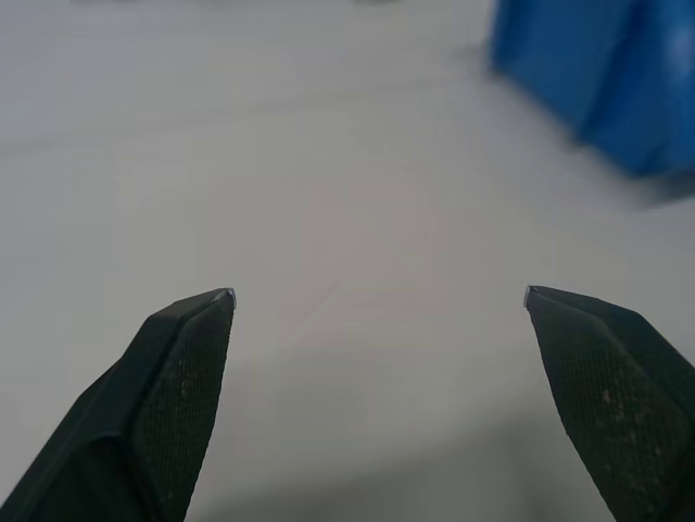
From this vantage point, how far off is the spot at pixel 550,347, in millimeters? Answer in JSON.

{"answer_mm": 91}

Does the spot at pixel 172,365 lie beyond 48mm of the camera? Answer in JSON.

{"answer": true}

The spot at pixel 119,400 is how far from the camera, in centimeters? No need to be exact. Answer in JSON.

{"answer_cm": 6}

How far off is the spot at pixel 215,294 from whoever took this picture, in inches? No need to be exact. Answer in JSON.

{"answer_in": 4}

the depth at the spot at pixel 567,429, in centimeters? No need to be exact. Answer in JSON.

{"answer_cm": 8}

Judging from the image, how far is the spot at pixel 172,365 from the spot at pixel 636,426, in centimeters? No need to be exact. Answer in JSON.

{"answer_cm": 7}

